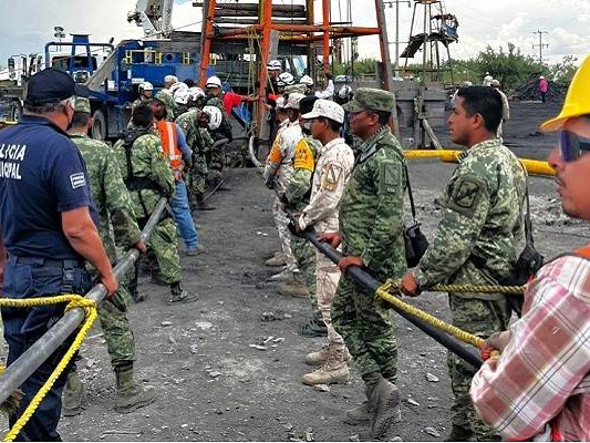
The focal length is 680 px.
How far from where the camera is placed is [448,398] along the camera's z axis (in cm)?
492

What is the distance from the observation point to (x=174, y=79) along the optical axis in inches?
507

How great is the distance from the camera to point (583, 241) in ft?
31.1

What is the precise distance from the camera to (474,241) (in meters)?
3.52

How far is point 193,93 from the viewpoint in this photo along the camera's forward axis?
10.9m

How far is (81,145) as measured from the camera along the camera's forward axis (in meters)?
4.57

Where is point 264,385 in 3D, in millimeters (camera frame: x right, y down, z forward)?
(-234, 1239, 5132)

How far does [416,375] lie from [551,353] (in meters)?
4.01

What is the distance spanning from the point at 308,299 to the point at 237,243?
8.81ft

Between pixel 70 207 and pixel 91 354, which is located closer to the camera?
pixel 70 207

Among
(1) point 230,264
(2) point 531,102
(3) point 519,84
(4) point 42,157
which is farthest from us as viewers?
(3) point 519,84

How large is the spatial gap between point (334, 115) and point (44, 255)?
2580 millimetres

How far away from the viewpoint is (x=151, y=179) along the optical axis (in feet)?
22.3

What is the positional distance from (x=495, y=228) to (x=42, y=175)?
2353 millimetres

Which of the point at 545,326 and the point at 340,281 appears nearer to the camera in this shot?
the point at 545,326

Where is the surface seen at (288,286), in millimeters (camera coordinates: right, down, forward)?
(-73, 710, 7461)

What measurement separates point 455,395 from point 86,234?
2.18 metres

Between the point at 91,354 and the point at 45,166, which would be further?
the point at 91,354

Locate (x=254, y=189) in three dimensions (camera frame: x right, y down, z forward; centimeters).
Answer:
(-80, -61, 1322)

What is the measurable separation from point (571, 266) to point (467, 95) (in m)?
2.44

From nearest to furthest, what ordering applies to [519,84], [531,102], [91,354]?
[91,354]
[531,102]
[519,84]

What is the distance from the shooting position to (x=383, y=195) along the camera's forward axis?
421 centimetres

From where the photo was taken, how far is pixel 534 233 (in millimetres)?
10044
